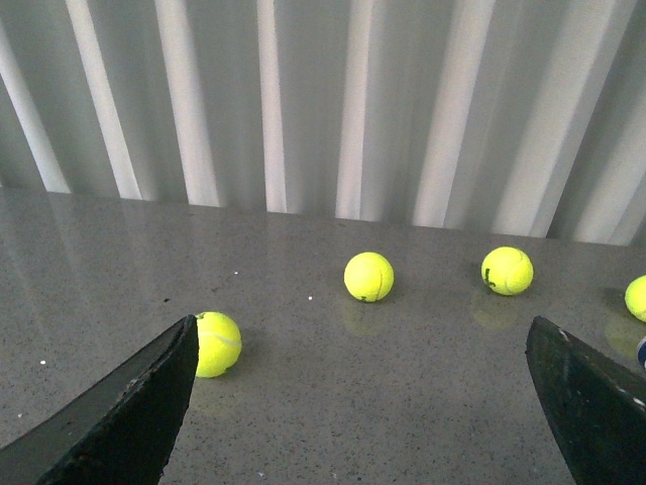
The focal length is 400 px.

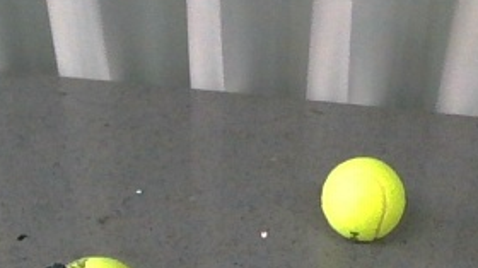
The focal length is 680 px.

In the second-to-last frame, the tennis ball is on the right.
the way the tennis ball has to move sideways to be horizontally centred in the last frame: left.
